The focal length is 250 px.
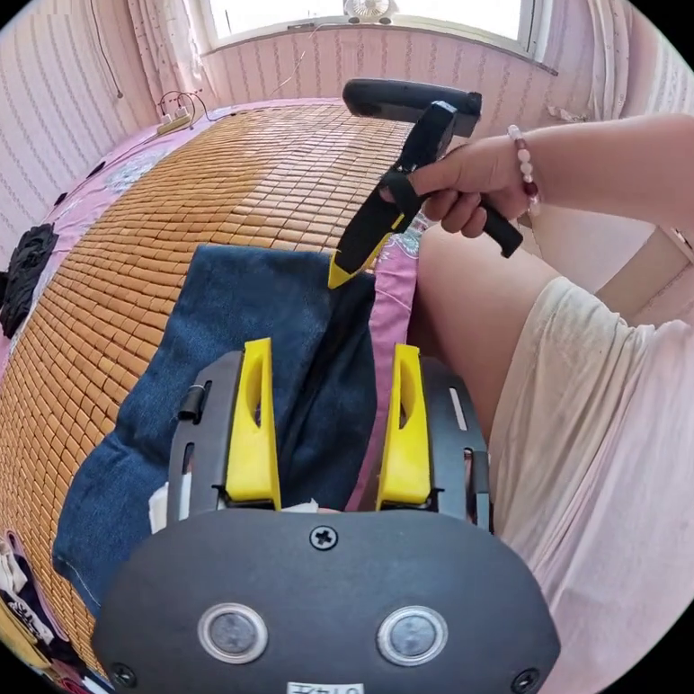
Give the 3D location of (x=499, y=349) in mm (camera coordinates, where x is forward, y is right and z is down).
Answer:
(224, 150, 3)

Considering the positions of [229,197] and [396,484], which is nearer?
[396,484]

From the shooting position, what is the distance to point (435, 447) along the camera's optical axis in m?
0.07

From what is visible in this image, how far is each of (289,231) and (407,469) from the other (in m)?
0.41

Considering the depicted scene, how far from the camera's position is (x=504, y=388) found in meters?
0.20

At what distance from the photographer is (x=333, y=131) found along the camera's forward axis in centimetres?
58.8

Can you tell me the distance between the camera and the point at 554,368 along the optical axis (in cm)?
16.9

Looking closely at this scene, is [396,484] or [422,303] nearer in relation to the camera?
[396,484]

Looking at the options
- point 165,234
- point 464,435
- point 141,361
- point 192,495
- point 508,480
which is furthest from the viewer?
point 165,234

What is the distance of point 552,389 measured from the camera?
0.538 ft

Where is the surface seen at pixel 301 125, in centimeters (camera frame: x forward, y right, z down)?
(62.7, -13.9, -72.5)

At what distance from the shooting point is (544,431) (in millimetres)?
158

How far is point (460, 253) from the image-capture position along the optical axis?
0.30 m

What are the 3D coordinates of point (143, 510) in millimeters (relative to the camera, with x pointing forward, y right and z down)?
(192, -227, 188)

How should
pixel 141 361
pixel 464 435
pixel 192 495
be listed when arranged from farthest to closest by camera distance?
1. pixel 141 361
2. pixel 464 435
3. pixel 192 495

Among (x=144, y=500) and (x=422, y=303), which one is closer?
(x=144, y=500)

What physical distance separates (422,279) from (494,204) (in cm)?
19.6

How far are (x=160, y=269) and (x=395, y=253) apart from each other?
417 mm

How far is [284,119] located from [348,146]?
39.8 centimetres

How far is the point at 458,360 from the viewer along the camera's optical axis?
0.935 feet

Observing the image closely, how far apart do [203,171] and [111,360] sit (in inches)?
21.90

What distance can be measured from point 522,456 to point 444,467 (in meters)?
0.16

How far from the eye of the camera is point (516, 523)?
0.14 m
